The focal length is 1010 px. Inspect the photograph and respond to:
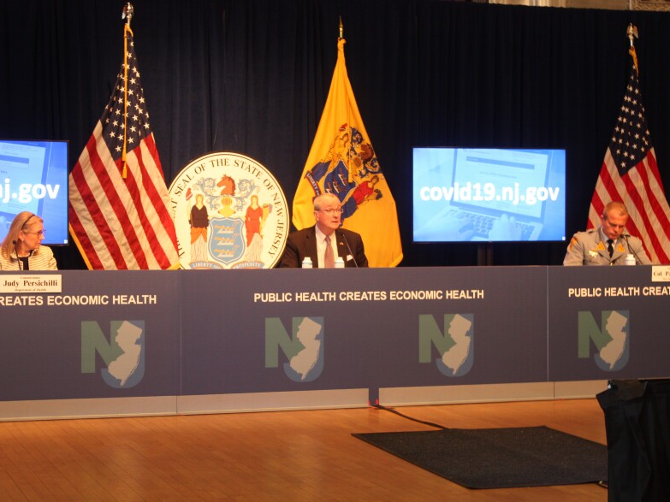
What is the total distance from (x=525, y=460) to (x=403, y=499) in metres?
0.98

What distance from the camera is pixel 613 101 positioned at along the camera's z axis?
920 cm

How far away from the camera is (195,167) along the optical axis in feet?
25.0

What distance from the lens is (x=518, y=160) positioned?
27.4 feet

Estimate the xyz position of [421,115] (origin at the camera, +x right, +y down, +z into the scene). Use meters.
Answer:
(0.75, -1.18, 8.76)

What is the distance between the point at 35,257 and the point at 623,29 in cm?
571

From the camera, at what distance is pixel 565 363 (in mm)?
6558

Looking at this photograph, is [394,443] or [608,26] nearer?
[394,443]

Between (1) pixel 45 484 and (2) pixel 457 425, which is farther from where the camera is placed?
(2) pixel 457 425

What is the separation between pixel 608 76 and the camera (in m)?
9.19

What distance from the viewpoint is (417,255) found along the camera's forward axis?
346 inches

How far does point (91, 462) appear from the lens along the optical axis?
4.71 meters

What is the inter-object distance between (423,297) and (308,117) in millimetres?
2653

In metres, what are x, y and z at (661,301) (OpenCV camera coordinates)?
(2.16, 0.33, 6.66)

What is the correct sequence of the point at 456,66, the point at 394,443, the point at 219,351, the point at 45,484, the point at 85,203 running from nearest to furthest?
the point at 45,484 < the point at 394,443 < the point at 219,351 < the point at 85,203 < the point at 456,66

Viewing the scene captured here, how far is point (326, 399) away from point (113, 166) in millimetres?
2468

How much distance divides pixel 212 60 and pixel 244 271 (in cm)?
270

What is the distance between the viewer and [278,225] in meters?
7.78

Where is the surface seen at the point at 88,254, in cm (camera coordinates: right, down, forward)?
(-179, 2, 730)

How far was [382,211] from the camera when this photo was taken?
27.4 ft

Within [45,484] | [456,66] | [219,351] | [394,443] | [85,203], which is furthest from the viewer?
[456,66]

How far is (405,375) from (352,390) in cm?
35

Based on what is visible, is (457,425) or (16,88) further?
(16,88)
